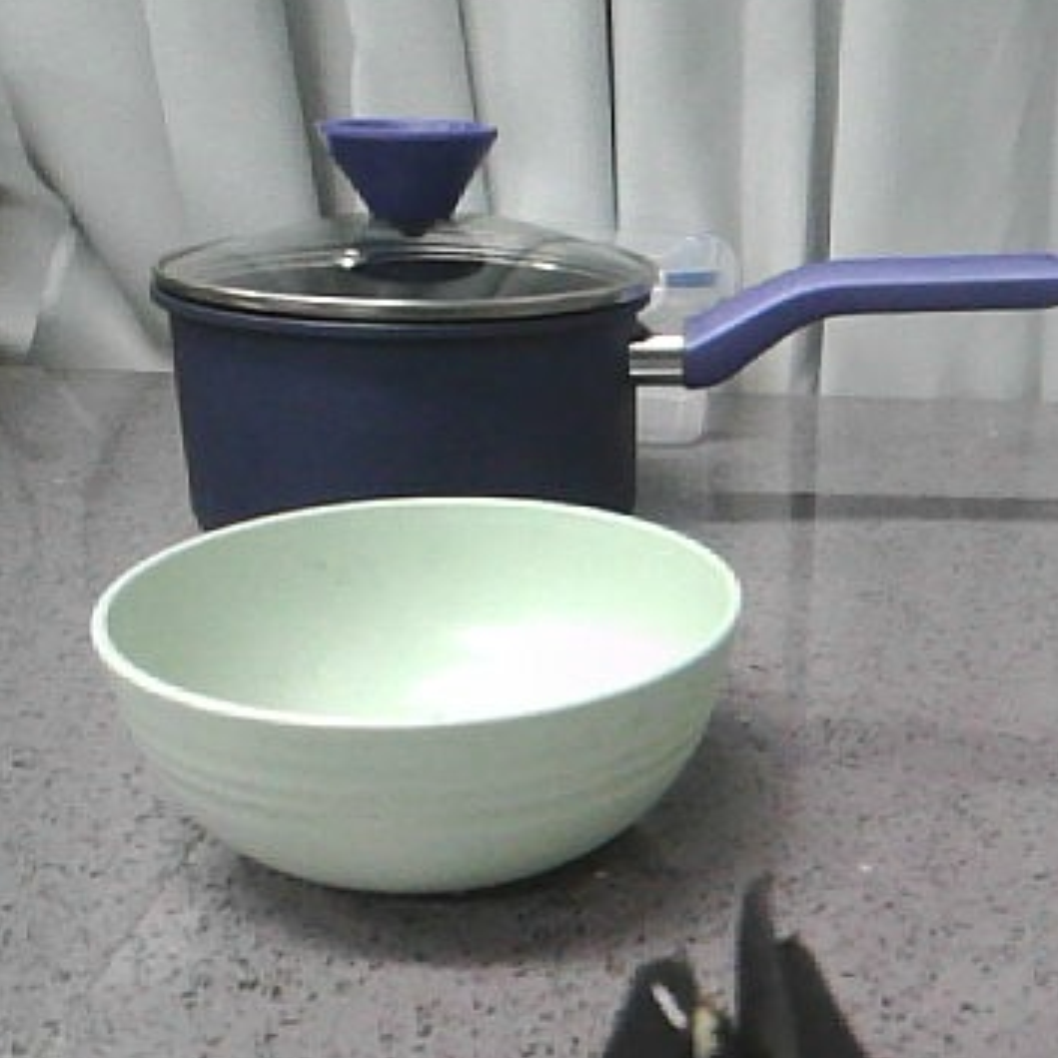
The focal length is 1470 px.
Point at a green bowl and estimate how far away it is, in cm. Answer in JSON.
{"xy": [400, 696], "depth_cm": 37.4}
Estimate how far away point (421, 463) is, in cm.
46.2
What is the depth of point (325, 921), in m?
0.30
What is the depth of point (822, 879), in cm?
31.8
